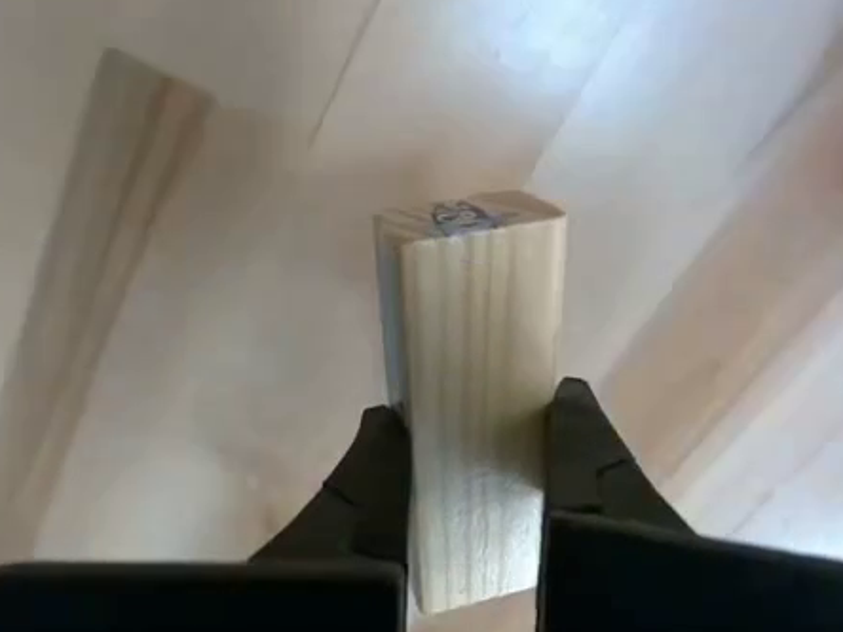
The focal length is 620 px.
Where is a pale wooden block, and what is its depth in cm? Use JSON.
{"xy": [471, 253], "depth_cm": 9.0}
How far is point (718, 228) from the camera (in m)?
0.13
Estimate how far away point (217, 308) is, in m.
0.14
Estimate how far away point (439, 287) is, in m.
0.09
